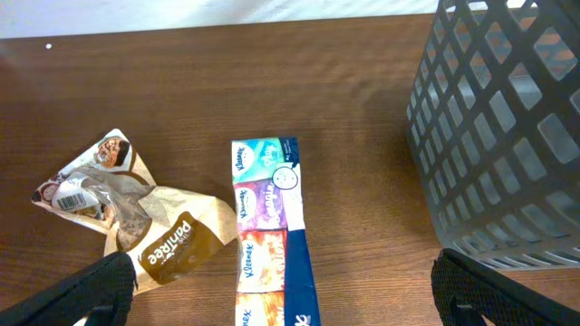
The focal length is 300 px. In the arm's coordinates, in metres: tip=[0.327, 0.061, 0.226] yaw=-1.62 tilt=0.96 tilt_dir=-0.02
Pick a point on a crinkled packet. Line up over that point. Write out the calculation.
Crinkled packet: at (168, 225)
Where the gripper would land: (297, 302)
Error right in the image ≈ -0.132 m
Error up in the image ≈ 0.071 m
Image right, in the arm's axes = (cos(yaw), sin(yaw)) = (cos(-1.62), sin(-1.62)) = (-0.049, -0.999)
Image up, in the arm's axes = (-sin(yaw), cos(yaw)) = (0.999, -0.049)
Move = error right · image right + error up · image up = -0.132 · (-0.049, -0.999) + 0.071 · (0.999, -0.049) = (0.077, 0.128) m
New position = tip + move = (0.327, 0.061) + (0.077, 0.128) = (0.404, 0.189) m
Distance to move = √(0.077² + 0.128²) = 0.149 m
Already lined up (within 0.02 m)? 0.149 ≥ 0.02, so no
